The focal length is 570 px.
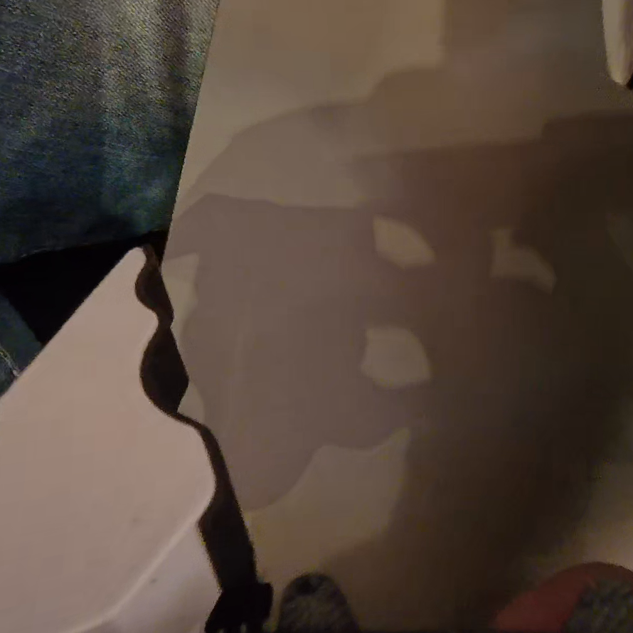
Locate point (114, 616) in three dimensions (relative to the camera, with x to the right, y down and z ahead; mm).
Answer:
(-19, 30, 66)

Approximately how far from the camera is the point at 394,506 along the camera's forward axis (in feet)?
0.456

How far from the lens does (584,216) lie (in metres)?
0.137

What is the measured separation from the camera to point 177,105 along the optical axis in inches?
9.28

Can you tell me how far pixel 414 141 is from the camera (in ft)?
0.487

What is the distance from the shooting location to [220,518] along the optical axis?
0.076 meters

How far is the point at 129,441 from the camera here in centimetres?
8.5

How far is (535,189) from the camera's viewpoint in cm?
14.1

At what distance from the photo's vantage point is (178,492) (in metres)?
0.077

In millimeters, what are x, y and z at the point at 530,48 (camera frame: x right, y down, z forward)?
(59, -75, 145)

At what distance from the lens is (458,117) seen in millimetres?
147
